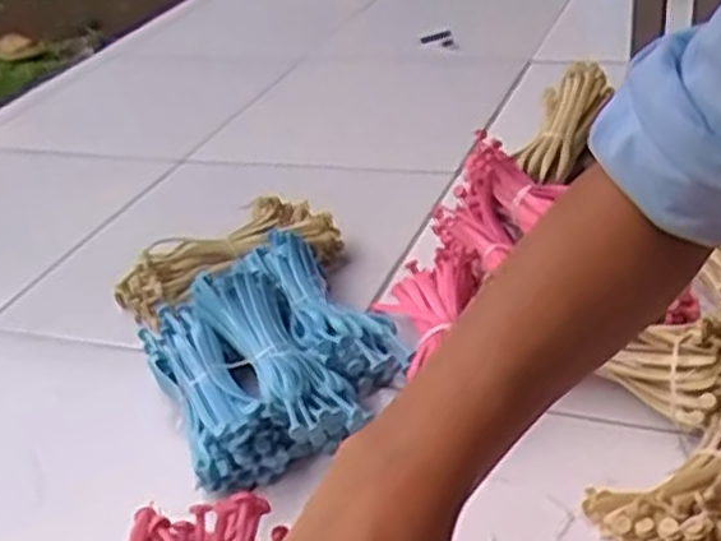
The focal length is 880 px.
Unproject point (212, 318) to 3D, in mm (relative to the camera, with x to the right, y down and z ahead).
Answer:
(-127, 41, 766)

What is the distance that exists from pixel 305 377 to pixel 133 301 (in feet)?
0.86

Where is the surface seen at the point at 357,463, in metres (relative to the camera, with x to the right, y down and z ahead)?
(-0.001, 0.065, 0.295)

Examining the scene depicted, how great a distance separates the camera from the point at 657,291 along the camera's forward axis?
1.193 feet

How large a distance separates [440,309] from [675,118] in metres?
0.45

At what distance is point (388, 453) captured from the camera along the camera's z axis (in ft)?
0.96

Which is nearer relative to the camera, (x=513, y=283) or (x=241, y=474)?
(x=513, y=283)

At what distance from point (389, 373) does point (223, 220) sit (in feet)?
1.93

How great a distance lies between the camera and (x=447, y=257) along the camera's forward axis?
31.77 inches

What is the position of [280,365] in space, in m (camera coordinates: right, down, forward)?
(-0.064, 0.076, 0.705)

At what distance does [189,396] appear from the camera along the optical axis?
0.72 metres

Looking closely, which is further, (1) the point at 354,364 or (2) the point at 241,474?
(1) the point at 354,364

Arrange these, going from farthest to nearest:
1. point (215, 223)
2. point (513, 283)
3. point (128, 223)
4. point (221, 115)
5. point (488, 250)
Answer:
point (221, 115), point (215, 223), point (128, 223), point (488, 250), point (513, 283)

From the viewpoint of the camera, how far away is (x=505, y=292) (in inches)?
13.48

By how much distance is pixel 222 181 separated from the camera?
120.9 centimetres

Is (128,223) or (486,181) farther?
(128,223)

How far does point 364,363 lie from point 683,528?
28.1cm

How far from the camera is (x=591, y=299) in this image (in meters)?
0.34

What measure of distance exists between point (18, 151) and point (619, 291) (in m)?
1.13

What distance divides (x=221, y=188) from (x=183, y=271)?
36.6cm

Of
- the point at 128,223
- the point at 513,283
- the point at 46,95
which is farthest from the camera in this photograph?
the point at 46,95

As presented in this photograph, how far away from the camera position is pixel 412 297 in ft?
2.62

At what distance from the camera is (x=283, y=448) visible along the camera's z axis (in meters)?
0.66
